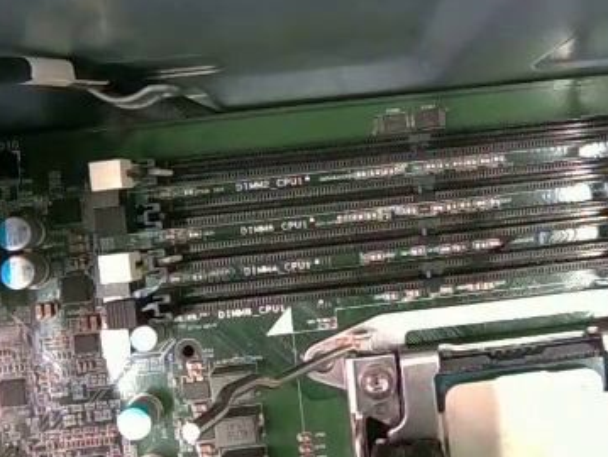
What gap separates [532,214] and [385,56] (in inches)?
2.20

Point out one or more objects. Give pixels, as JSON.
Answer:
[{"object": "thin wire lever", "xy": [234, 393]}]

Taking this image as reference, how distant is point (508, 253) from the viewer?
6.37 inches

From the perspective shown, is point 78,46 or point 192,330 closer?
point 78,46

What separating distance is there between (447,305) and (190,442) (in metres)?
0.071

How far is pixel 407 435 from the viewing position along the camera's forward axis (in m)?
0.158

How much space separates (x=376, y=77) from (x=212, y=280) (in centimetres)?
6.2

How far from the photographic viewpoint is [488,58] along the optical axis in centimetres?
14.0

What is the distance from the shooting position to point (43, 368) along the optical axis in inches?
6.67

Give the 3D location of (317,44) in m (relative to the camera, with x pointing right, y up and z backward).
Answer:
(0.003, 0.035, -0.127)

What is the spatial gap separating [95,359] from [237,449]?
0.041m

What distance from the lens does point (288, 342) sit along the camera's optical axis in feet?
0.546

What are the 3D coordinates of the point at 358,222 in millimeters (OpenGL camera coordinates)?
(13, 2, -163)

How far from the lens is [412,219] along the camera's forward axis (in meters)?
0.163

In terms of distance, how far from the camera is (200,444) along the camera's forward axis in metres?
0.168

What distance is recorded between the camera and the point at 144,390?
169 mm

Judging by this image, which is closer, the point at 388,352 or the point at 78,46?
the point at 78,46
